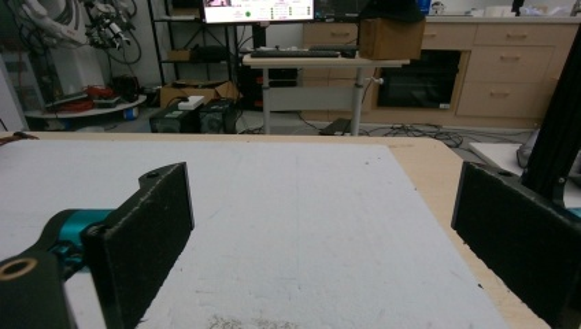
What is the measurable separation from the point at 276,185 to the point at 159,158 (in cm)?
16.9

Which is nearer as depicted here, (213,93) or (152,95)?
(213,93)

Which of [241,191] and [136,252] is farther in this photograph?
[241,191]

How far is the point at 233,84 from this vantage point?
283.3 centimetres

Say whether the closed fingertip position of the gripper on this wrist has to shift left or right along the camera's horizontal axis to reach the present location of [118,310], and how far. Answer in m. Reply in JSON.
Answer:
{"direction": "left", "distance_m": 0.044}

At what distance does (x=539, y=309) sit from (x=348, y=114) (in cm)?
283.6

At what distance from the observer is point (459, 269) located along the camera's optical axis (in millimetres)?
208

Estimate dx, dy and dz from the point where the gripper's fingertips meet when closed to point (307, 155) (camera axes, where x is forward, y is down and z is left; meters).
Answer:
(0.275, -0.017, -0.014)

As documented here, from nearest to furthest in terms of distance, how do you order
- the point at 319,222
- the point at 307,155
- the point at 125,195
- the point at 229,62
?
1. the point at 319,222
2. the point at 125,195
3. the point at 307,155
4. the point at 229,62

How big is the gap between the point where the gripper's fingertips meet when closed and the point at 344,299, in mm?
109

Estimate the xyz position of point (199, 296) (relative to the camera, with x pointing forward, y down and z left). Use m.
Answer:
(0.186, 0.083, 0.057)

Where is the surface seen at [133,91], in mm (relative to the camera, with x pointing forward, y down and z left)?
(2984, -733, 1577)

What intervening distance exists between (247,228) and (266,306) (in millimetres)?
81

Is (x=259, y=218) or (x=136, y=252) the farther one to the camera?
(x=259, y=218)

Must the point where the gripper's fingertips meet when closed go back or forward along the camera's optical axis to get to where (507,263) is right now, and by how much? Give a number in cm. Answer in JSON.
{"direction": "back", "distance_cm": 3.6}

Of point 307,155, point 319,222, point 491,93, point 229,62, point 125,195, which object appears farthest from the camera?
point 229,62

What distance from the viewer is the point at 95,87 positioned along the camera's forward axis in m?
2.684

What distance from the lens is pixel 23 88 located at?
2.308 metres

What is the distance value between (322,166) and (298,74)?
2473mm

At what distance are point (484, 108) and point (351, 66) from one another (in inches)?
71.08

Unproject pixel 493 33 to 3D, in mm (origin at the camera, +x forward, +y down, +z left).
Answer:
(2319, -1024, -1600)

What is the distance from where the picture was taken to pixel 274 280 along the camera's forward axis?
199 mm

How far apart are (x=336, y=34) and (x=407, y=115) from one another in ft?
3.155

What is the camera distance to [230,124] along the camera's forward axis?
1904 mm

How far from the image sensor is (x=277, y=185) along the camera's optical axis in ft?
1.042

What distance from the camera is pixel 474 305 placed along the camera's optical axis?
18.1 centimetres

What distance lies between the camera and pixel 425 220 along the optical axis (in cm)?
26.2
